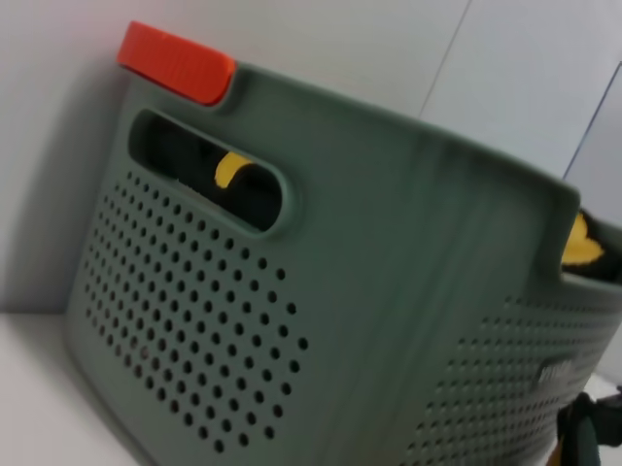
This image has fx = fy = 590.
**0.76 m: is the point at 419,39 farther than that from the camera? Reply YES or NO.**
NO

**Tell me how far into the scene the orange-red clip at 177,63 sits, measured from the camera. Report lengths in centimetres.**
Approximately 28.7 cm

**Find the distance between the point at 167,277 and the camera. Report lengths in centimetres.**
Approximately 30.7 cm

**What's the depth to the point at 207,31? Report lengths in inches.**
Approximately 16.4 in

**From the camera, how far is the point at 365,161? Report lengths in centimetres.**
Approximately 22.6 cm

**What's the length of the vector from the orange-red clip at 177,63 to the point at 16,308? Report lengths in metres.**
Approximately 0.229 m

